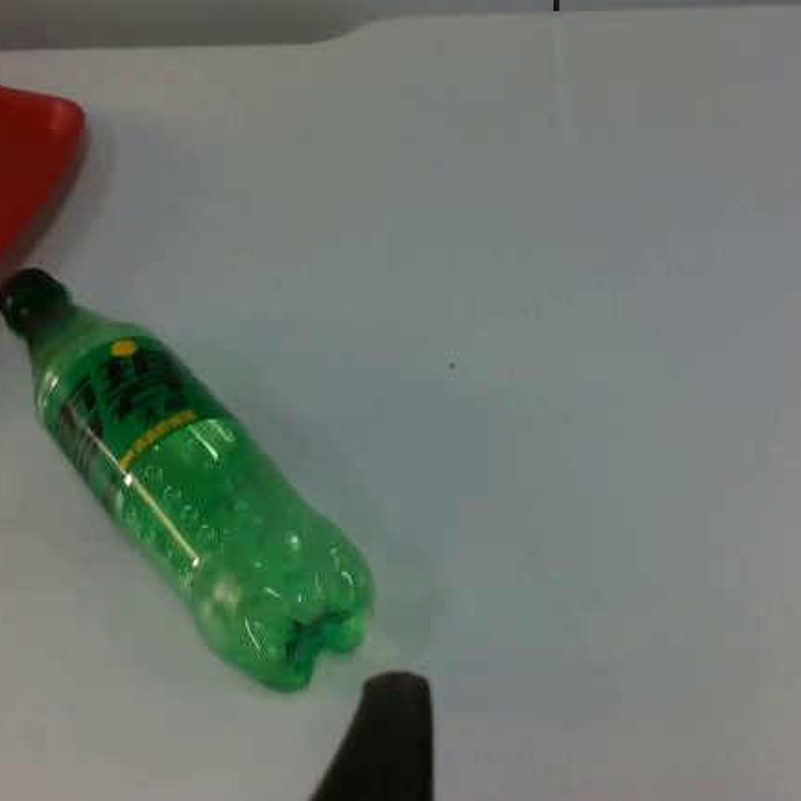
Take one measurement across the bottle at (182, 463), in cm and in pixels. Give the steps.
Actual span ≈ 6.2 cm
Edge pixels: (118, 524), (234, 415)
Apparent span = √((234 − 118)² + (524 − 415)²) = 159 px
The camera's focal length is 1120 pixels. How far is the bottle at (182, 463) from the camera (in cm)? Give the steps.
Depth = focal length × actual span ÷ apparent span = 1120 × 6.2 ÷ 159 = 43.7 cm
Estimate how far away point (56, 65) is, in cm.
70.5
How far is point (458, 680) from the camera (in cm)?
42.7
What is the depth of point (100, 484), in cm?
44.9
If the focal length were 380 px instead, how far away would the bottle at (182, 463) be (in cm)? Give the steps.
Depth = focal length × actual span ÷ apparent span = 380 × 6.2 ÷ 159 = 14.8 cm
